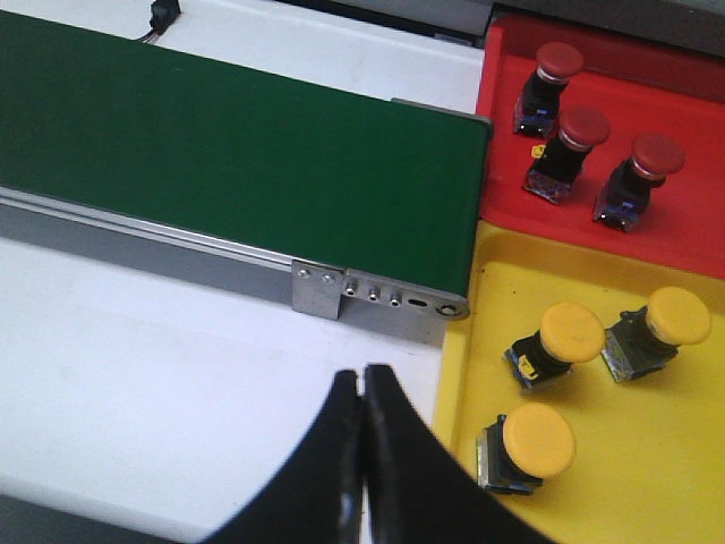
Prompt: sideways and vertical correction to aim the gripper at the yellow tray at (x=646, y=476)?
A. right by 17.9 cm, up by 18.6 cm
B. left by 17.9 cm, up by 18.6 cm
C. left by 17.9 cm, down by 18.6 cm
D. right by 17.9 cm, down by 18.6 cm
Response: D

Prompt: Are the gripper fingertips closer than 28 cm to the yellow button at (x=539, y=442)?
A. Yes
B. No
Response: A

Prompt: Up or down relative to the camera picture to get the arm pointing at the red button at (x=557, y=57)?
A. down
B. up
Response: B

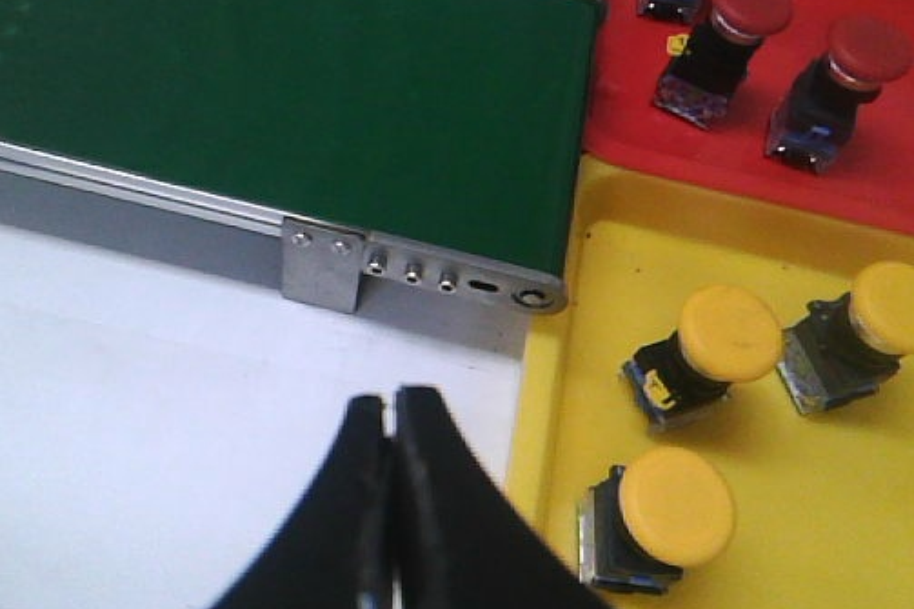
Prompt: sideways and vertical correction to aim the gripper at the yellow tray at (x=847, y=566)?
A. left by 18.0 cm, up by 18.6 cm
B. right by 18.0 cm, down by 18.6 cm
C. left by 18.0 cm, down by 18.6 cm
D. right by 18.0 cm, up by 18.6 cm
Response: B

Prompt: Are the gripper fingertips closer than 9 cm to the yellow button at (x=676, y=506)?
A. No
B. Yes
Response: A

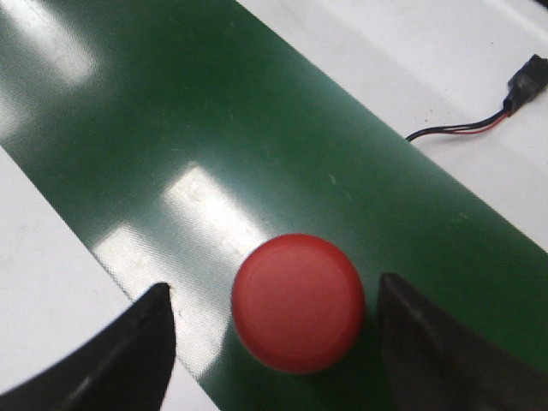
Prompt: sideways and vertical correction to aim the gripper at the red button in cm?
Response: right by 0.5 cm, up by 0.1 cm

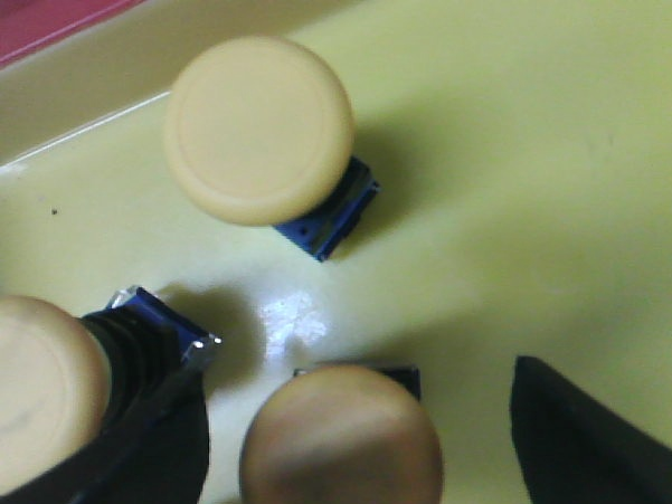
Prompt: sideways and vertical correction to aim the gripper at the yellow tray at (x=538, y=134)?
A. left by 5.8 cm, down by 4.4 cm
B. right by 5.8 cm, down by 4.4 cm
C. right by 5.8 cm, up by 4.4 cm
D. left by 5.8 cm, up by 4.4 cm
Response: C

